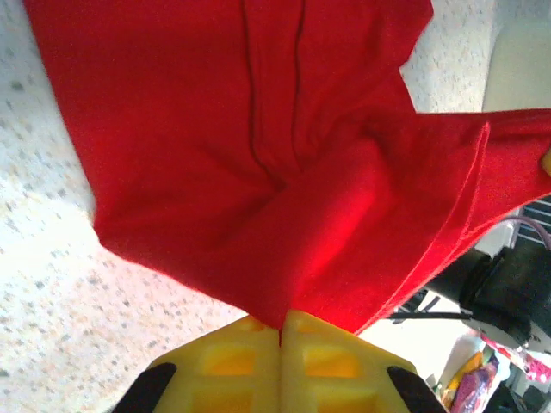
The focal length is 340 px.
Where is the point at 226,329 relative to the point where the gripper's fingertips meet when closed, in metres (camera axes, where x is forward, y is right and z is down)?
(-0.016, -0.012, -0.006)

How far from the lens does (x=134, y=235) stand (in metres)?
0.17

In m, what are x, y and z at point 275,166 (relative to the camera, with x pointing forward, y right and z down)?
(0.212, 0.000, -0.025)

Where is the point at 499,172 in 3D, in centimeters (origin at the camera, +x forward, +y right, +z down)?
(18.1, 12.2, -1.8)

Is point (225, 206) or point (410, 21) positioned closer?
point (225, 206)

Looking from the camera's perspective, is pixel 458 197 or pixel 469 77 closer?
pixel 458 197

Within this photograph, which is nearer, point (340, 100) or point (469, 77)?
point (340, 100)

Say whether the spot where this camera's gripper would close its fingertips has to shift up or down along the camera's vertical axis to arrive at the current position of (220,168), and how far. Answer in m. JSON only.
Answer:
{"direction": "up", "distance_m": 0.056}

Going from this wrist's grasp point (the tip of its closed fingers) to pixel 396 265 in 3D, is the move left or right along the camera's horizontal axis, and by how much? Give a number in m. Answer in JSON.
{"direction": "right", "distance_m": 0.054}

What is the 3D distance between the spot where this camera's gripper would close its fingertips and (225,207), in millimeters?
114

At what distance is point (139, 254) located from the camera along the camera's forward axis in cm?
17.0

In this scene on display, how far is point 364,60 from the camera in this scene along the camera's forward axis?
0.23m

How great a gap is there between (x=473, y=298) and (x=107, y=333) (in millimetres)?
298

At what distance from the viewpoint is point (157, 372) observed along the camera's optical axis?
6.1cm

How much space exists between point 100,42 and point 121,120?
0.03m

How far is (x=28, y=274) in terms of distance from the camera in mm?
156

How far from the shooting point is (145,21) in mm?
147

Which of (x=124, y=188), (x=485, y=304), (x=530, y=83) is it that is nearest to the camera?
(x=124, y=188)

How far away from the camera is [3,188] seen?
13.9 centimetres

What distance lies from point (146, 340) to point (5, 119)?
142 mm

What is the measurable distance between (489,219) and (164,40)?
0.19 m

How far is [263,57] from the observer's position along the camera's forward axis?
189 mm

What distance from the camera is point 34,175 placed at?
144 mm

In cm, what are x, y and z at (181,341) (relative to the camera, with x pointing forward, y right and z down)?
(22.3, -6.3, 9.0)

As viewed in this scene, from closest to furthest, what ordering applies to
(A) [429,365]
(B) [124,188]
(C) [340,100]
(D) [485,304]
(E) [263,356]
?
(E) [263,356]
(B) [124,188]
(C) [340,100]
(D) [485,304]
(A) [429,365]

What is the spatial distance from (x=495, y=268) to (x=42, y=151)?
1.143 ft

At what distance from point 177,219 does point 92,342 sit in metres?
0.09
